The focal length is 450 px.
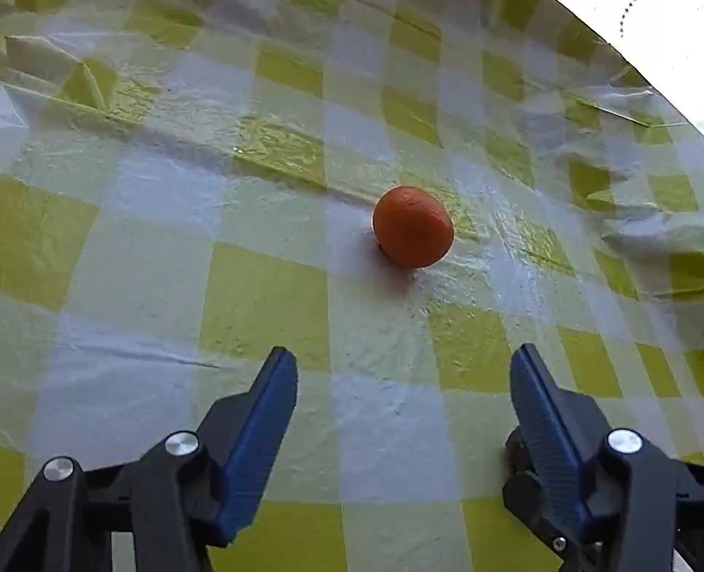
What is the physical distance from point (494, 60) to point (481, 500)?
44.7 centimetres

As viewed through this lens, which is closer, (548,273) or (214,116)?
(214,116)

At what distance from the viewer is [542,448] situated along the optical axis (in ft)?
0.291

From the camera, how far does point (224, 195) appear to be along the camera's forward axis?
0.218 metres

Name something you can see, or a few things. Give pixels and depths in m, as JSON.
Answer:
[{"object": "orange", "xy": [412, 227], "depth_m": 0.226}]

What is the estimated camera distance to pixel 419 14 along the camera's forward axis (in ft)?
1.322

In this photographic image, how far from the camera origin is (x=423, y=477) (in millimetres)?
178

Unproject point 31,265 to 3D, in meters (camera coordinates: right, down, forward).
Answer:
(-0.130, -0.005, 0.147)

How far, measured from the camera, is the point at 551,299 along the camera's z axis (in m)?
0.305

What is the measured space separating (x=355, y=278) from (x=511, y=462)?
0.399ft

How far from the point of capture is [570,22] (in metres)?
0.453

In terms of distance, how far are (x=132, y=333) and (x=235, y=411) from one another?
0.086 m

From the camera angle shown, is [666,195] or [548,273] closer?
[548,273]

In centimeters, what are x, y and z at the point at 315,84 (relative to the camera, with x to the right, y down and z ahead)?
(-3.2, -15.8, 32.8)

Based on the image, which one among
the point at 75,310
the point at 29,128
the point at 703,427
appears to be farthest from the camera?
the point at 703,427

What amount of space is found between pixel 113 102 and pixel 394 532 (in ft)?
0.838

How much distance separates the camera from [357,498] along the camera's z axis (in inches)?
6.31

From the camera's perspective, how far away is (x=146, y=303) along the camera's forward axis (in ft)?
0.546
